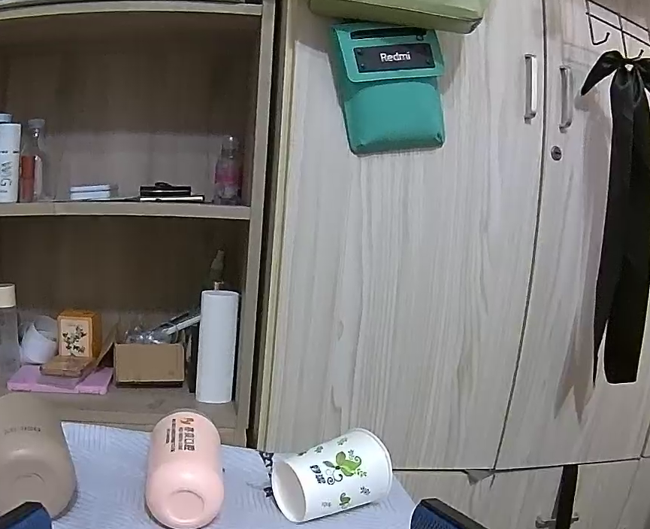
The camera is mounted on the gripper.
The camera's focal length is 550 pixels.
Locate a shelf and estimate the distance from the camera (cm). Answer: column 101, row 211, 74.3 cm
